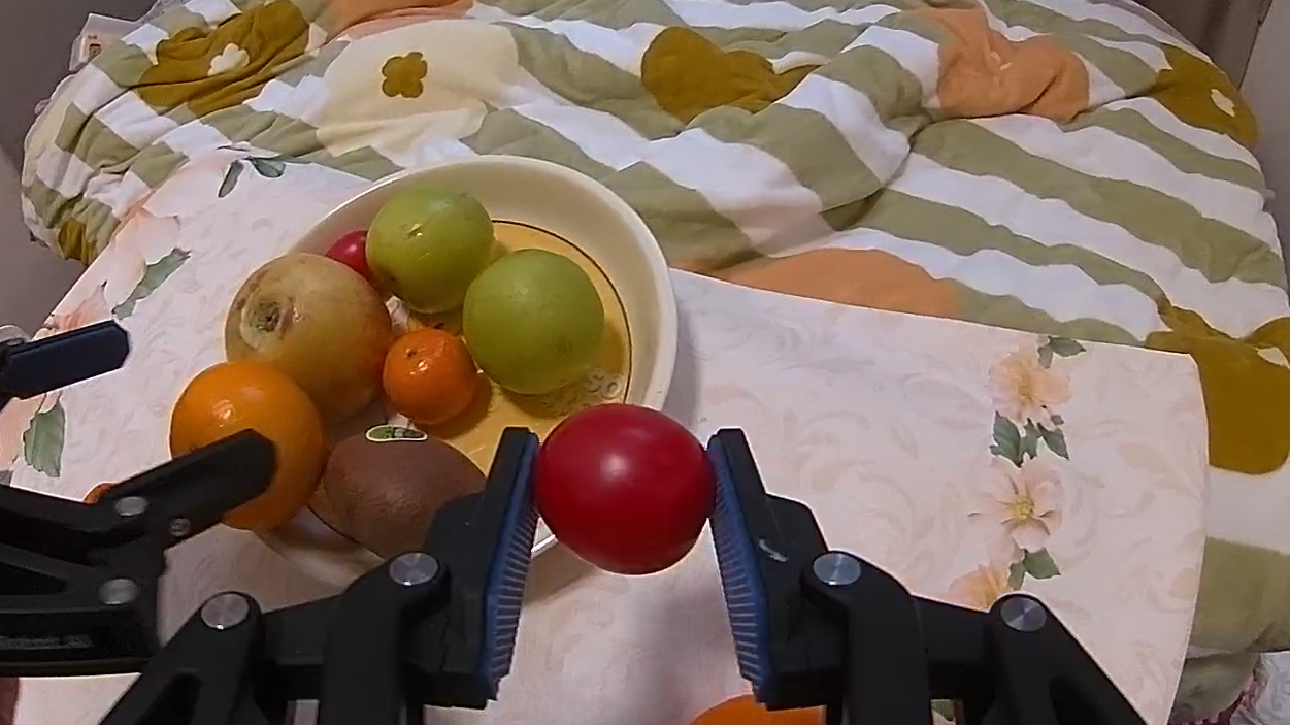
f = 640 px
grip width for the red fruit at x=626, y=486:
3 centimeters
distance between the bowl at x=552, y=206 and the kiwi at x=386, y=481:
15 centimeters
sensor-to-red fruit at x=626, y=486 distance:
10 centimeters
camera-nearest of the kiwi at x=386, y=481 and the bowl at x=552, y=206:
The kiwi
